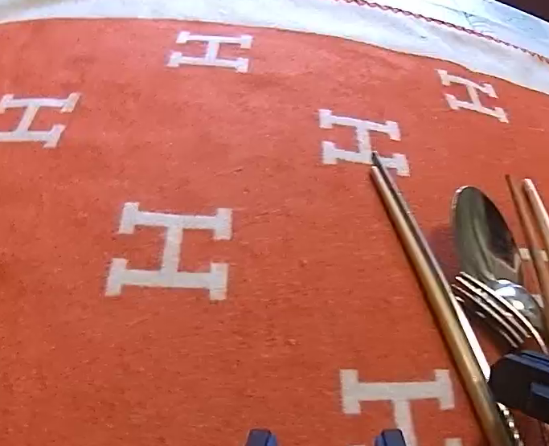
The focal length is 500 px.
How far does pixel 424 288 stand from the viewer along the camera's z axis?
0.660 feet

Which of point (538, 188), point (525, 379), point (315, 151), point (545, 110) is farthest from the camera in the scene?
point (545, 110)

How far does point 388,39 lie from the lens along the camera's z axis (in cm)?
33.8

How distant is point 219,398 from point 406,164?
0.156 metres

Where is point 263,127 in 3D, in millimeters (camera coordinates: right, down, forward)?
(-6, -48, 247)

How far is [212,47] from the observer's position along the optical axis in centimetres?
28.9

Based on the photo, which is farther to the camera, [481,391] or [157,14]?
[157,14]

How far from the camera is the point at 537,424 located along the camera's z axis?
0.167 metres

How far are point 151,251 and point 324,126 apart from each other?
117 mm

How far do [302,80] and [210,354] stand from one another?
0.176 meters

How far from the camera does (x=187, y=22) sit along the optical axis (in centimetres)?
30.5

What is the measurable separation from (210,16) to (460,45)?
195 mm

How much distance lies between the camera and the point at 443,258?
0.215m

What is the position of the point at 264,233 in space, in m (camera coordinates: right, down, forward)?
(-0.004, 0.004, 0.205)

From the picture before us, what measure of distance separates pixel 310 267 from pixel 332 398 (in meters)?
0.055

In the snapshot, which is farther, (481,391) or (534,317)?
(534,317)

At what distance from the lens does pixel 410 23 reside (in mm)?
365

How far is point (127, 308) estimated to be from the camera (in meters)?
0.172

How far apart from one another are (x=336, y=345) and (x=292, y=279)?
0.032 metres

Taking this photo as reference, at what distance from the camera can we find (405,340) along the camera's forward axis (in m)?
0.184

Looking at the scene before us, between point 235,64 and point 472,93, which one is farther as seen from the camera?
point 472,93

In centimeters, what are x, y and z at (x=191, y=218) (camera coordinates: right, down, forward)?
(-3.4, -0.2, 20.3)

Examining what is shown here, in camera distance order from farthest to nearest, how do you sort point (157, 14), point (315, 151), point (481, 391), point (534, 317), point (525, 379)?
point (157, 14) → point (315, 151) → point (534, 317) → point (481, 391) → point (525, 379)
